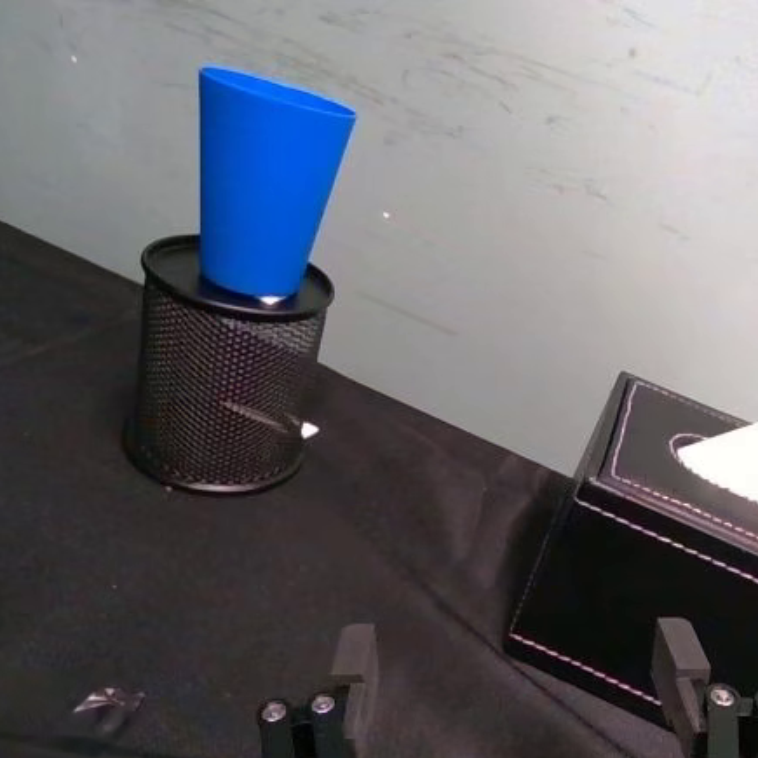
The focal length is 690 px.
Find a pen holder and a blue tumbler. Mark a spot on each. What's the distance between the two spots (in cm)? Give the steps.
Pen holder: at (229, 358), depth ≈ 28.9 cm
Blue tumbler: at (276, 138), depth ≈ 25.9 cm
Gap across the image ≈ 8.5 cm
Depth gap = 28.9 − 25.9 = 3.0 cm
Straight-line distance = √(gap across the image² + depth gap²) = √(8.5² + 3.0²) = 9.0 cm
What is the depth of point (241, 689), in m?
0.240
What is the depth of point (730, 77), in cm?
55.2
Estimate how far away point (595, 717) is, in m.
0.277
